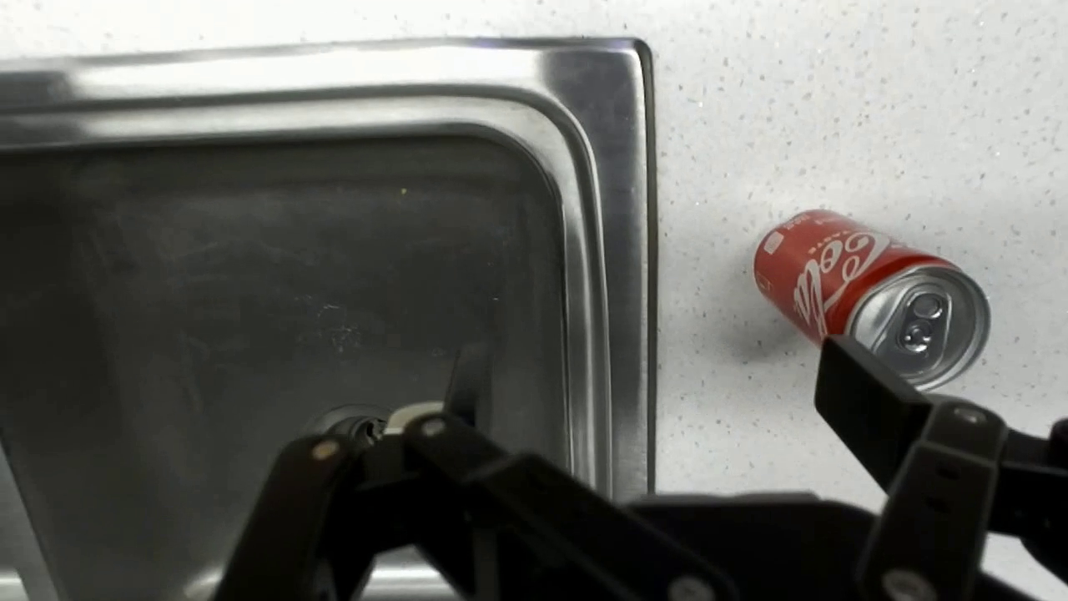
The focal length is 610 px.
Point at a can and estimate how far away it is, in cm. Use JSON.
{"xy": [854, 285], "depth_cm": 23.5}
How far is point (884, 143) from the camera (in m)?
0.31
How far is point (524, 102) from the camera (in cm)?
30.6
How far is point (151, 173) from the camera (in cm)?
44.0
